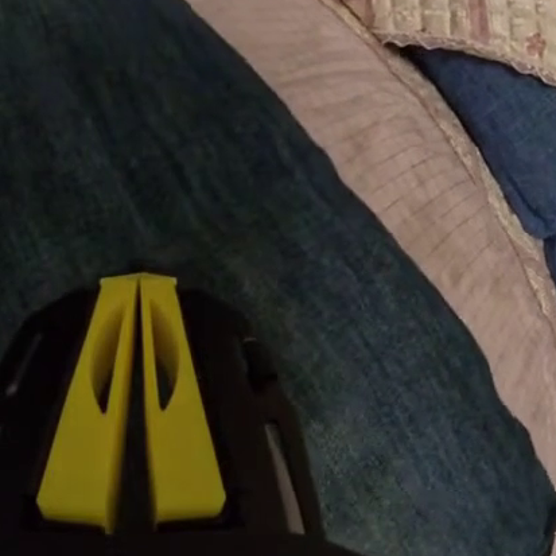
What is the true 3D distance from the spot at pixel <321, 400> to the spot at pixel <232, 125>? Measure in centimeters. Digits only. 24.9
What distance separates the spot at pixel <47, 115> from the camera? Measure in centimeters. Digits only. 24.7
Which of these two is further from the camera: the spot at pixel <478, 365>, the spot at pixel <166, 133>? spot at pixel <478, 365>
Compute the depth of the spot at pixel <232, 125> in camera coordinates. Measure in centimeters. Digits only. 34.0
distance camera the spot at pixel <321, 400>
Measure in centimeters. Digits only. 28.3
